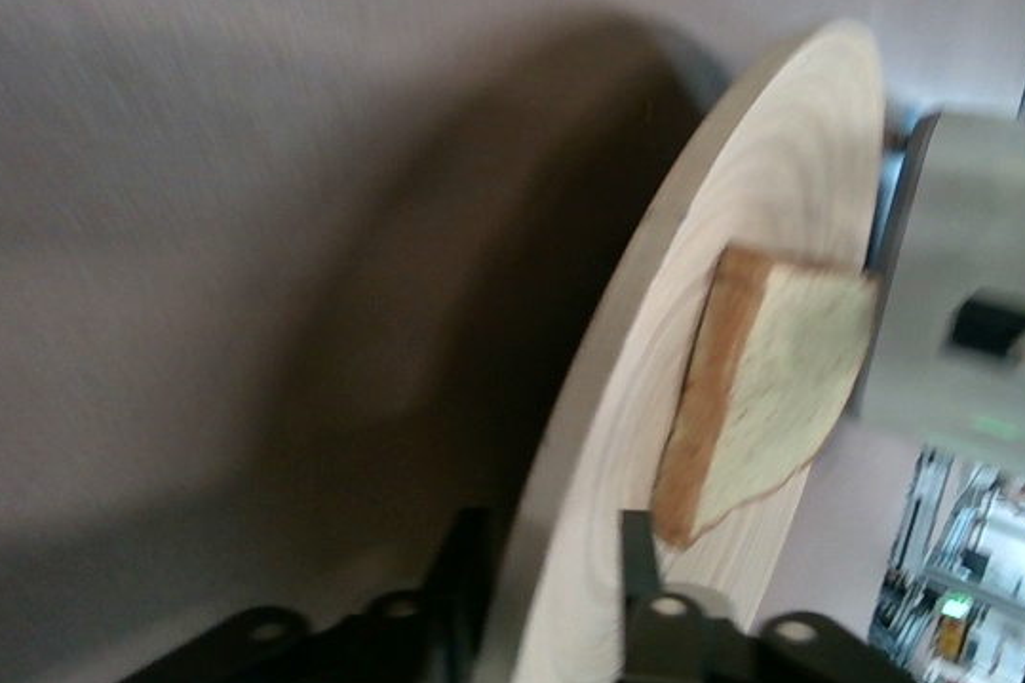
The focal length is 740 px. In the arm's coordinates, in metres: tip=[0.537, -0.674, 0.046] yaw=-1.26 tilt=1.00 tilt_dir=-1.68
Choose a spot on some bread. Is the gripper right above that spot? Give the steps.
Bread: at (767, 392)
Spot straight below the gripper: (405, 501)
Gap right in the picture ~ 0.122 m
Gap up in the picture ~ -0.015 m (measured in the arm's xy plane; from this camera angle, the point appears above the landing spot)
Picture right, in the arm's axes = (cos(yaw), sin(yaw)) = (cos(-1.26), sin(-1.26)) = (0.306, -0.952)
Picture up, in the arm's axes = (-sin(yaw), cos(yaw)) = (0.952, 0.306)
Move = gap right * picture right + gap up * picture up = 0.122 * (0.306, -0.952) + (-0.015) * (0.952, 0.306) = (0.023, -0.121) m
New position = tip + move = (0.537, -0.674) + (0.023, -0.121) = (0.560, -0.795) m
Distance to move = sqrt(0.023**2 + (-0.121)**2) = 0.123 m
Lined up (within 0.02 m)? 0.123 >= 0.02, so no
